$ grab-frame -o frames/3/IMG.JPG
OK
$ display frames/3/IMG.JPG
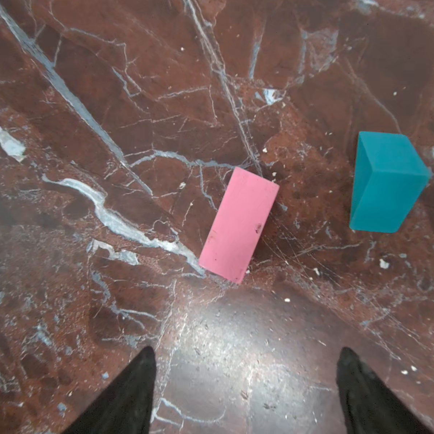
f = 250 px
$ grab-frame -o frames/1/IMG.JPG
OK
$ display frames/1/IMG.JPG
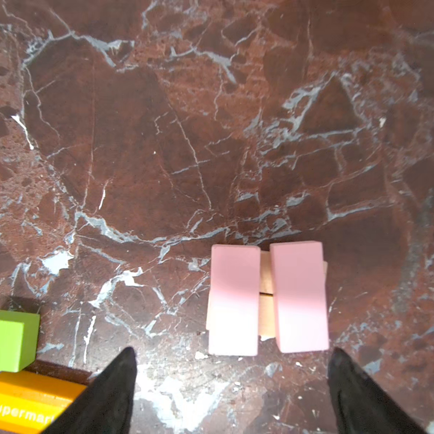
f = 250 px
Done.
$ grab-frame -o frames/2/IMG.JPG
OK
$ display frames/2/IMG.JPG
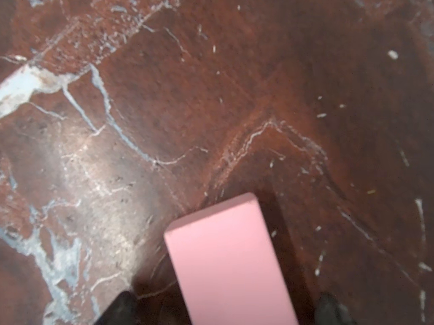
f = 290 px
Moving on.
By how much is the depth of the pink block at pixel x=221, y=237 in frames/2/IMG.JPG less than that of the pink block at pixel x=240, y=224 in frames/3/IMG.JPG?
6.2 centimetres.
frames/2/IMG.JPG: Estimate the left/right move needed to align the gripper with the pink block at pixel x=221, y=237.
0.1 centimetres to the right.
